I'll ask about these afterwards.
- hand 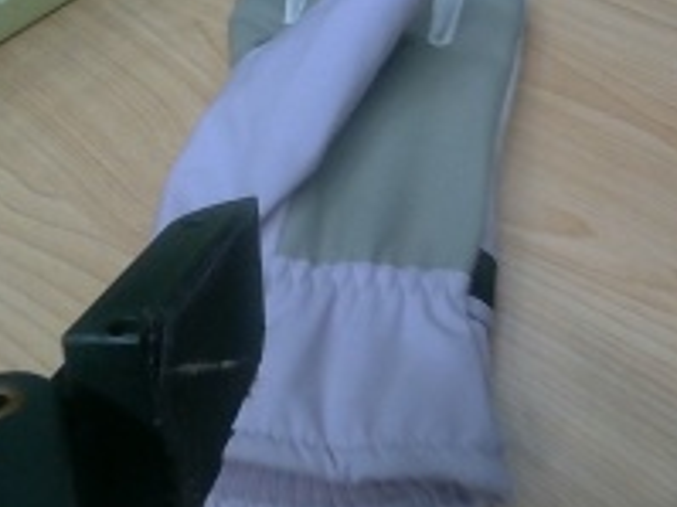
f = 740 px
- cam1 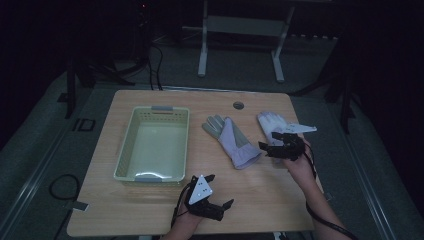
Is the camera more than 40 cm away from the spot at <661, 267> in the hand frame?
No
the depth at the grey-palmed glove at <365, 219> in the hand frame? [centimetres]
~21.3 cm
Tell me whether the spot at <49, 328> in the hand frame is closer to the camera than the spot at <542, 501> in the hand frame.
No
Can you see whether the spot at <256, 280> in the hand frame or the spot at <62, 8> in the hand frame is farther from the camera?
The spot at <62, 8> in the hand frame
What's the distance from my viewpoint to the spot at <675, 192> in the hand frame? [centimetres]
~23.8 cm
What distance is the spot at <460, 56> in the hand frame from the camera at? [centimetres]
~26.0 cm
